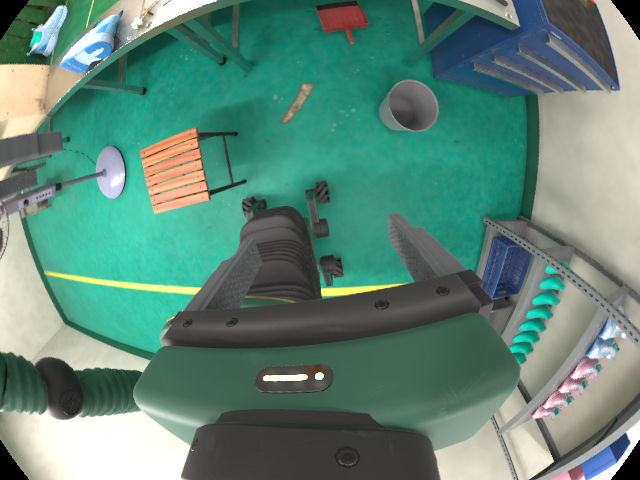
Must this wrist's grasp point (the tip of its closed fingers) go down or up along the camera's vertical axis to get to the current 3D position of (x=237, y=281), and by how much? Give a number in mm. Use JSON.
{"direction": "down", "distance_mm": 28}

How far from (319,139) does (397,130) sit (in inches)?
16.87

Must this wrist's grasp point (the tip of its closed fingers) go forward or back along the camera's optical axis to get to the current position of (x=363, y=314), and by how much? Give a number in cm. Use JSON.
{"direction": "back", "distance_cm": 12.2}

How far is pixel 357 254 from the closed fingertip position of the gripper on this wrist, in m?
1.22

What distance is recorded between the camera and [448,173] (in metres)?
1.16

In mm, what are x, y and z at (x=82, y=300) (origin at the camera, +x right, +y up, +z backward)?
(-3220, -820, -1782)

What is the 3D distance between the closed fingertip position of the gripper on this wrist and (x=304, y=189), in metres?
1.08

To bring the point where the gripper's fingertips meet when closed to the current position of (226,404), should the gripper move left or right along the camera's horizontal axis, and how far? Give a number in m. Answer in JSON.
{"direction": "left", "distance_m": 0.023}

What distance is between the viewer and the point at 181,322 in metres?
0.07

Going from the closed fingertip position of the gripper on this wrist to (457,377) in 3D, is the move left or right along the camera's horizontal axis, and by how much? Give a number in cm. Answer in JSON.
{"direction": "right", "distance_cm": 2.8}

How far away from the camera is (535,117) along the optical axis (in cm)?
86.1

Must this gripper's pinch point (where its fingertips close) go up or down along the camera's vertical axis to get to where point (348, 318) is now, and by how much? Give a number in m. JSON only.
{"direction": "down", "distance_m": 0.023}

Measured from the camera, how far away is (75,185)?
3.920ft

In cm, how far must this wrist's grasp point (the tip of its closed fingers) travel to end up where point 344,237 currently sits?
115.8

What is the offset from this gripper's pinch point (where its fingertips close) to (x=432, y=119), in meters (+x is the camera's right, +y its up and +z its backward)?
(0.506, 0.544, -0.653)

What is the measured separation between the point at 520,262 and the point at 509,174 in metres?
0.62

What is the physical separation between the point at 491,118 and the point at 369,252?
3.939ft

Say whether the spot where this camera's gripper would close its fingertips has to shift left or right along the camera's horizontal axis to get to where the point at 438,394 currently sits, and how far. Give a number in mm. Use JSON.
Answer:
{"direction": "right", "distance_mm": 23}

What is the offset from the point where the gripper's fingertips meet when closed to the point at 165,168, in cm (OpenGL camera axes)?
(-63.6, 29.4, -56.6)

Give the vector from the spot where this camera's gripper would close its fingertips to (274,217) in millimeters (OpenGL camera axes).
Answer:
(-162, 79, -601)
